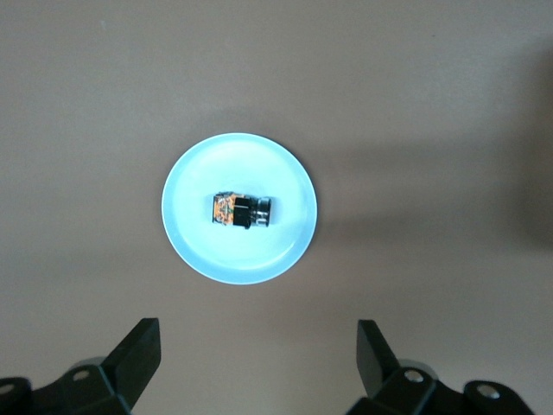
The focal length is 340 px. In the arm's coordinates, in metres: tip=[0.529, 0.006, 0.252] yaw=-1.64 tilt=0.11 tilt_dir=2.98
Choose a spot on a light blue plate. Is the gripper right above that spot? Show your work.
Light blue plate: at (251, 164)
Going straight down, the gripper lands at: (273, 220)
Offset right in the picture ~ -0.025 m
Offset up in the picture ~ 0.069 m
Picture right, in the arm's axes = (cos(yaw), sin(yaw)) = (cos(-1.64), sin(-1.64)) = (-0.069, -0.998)
Picture up, in the arm's axes = (-sin(yaw), cos(yaw)) = (0.998, -0.069)
Move = offset right * picture right + offset up * picture up = -0.025 * (-0.069, -0.998) + 0.069 * (0.998, -0.069) = (0.071, 0.020) m
New position = tip + move = (0.529, 0.006) + (0.071, 0.020) = (0.600, 0.026) m
Length of the move = sqrt(0.071**2 + 0.020**2) = 0.074 m
Lined up (within 0.02 m)? 0.074 >= 0.02, so no
